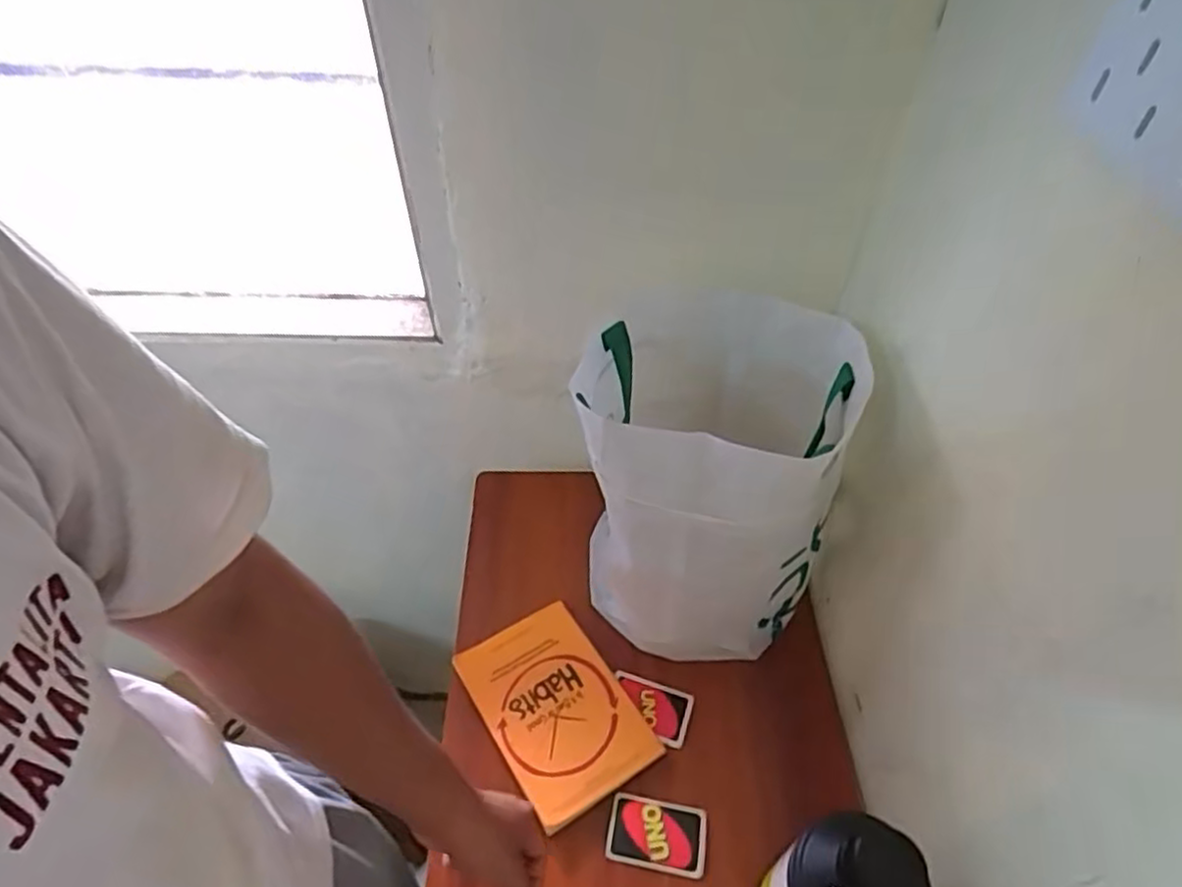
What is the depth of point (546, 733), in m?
0.702
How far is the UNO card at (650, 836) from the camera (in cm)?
64.1
